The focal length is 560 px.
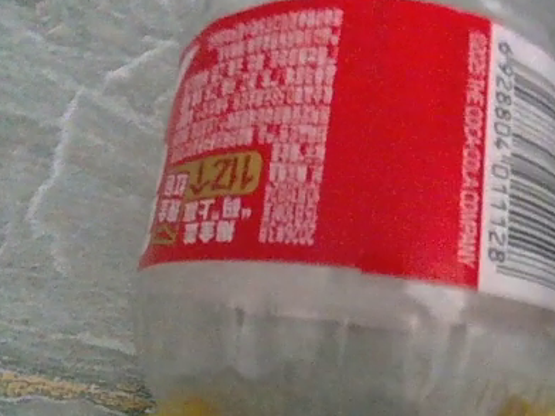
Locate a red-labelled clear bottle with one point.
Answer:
(351, 144)

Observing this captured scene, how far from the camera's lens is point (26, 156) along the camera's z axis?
4.57 inches

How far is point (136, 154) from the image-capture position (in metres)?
0.118

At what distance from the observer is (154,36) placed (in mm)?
126

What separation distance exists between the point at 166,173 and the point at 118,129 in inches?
1.76

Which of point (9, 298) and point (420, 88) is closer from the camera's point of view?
point (420, 88)

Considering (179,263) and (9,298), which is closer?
(179,263)

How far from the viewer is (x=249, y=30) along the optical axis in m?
0.073

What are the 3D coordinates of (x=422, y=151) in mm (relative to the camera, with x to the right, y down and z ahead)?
(16, -6, 61)

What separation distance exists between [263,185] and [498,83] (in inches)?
1.19

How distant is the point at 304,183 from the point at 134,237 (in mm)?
60

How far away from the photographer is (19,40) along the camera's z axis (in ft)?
0.402

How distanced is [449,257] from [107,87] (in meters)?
0.088

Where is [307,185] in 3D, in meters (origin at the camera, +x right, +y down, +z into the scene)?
(0.004, -0.003, 0.063)

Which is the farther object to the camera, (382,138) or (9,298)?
(9,298)

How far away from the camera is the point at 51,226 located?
0.113 meters

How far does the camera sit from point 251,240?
0.064 m

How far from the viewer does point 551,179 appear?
0.065 meters
